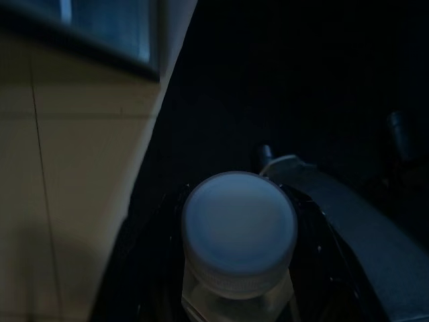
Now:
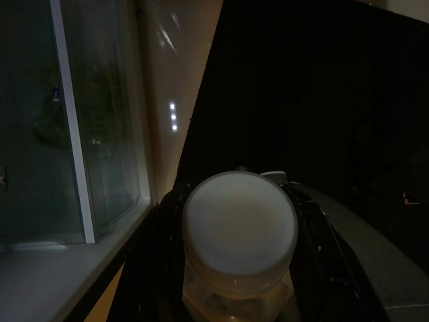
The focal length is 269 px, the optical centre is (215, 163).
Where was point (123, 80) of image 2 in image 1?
out of view
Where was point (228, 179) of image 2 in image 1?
moved
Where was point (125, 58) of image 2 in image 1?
out of view
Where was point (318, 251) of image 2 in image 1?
on the gripper
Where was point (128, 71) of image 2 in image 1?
out of view
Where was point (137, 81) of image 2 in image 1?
out of view
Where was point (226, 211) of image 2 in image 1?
moved
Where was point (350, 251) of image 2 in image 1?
on the gripper
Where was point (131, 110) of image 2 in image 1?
out of view
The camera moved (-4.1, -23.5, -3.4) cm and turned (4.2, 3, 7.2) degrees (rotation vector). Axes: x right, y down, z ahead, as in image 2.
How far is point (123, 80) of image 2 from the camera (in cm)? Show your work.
Same point in image 1: out of view, so can't triangulate
Depth ≈ 48.6 cm
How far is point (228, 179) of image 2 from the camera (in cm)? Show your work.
Same point in image 1: it moved, so can't triangulate
Depth ≈ 9.1 cm
